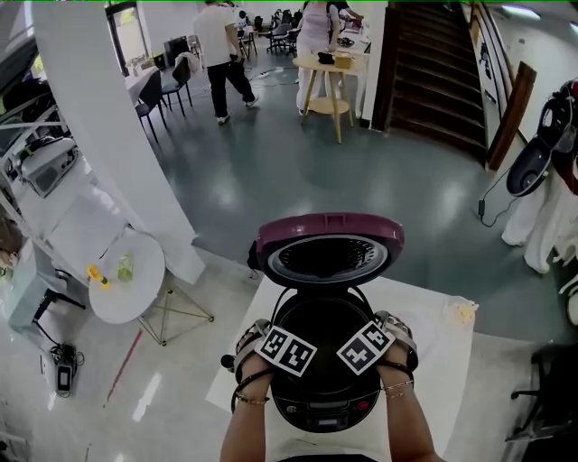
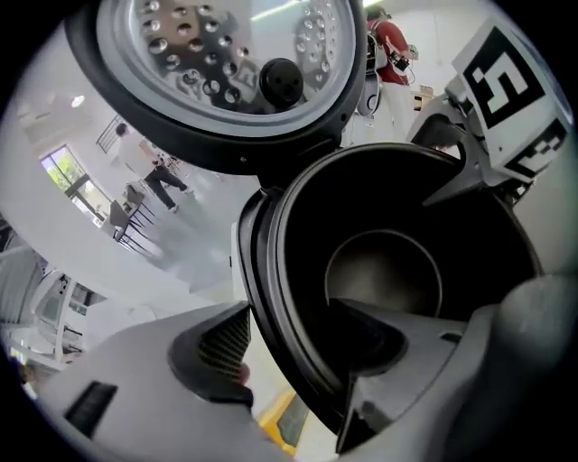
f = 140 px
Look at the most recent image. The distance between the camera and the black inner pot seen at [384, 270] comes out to 164 millimetres.
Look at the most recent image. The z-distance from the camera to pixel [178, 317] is 63 millimetres.
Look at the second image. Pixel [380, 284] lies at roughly 157 millimetres from the camera.
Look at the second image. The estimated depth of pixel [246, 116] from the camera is 90 millimetres.
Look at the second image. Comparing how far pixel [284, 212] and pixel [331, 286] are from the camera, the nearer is pixel [284, 212].
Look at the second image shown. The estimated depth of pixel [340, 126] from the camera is 147 millimetres.
